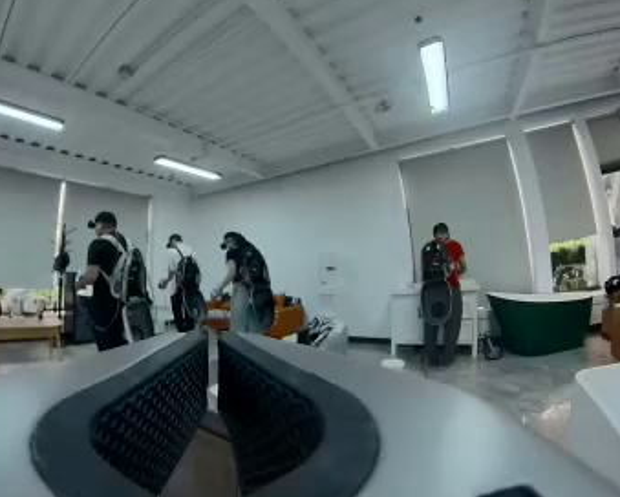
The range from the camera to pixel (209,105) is 2.435 meters.
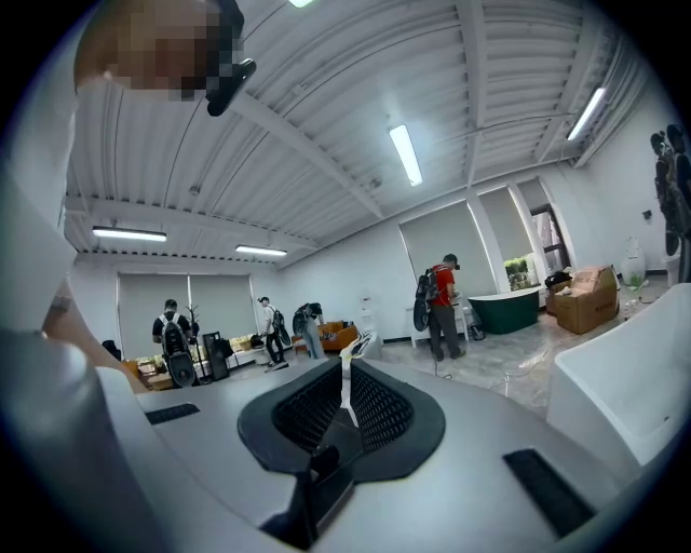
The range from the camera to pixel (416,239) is 3.195 meters.
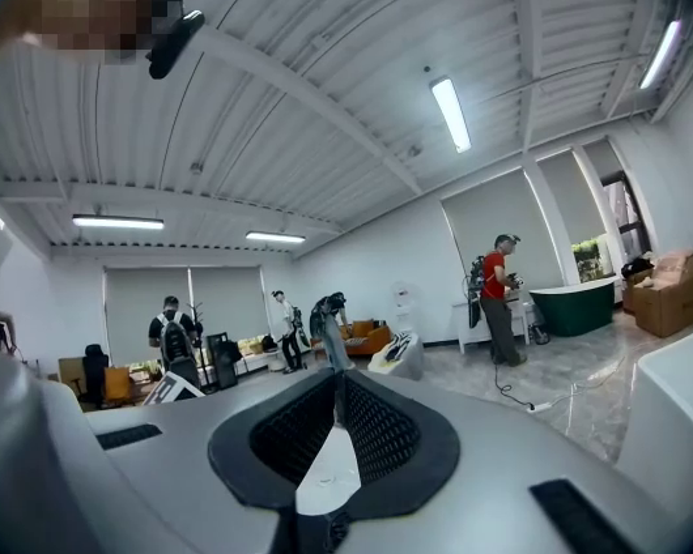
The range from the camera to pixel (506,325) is 1.745 meters.
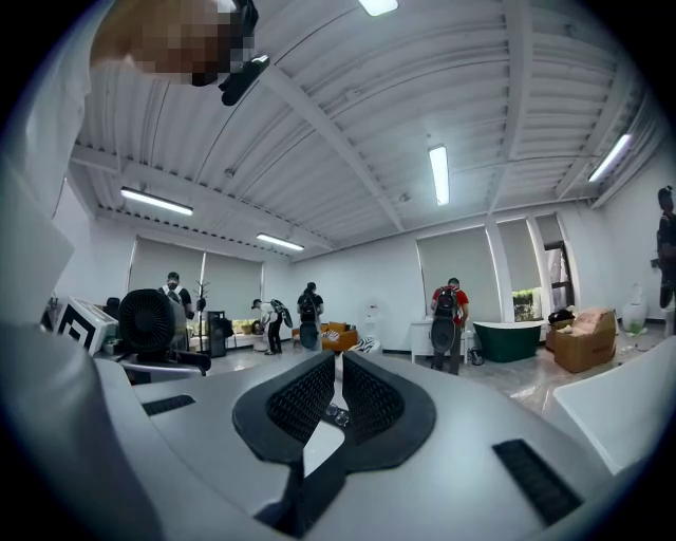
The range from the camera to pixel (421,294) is 3.024 meters.
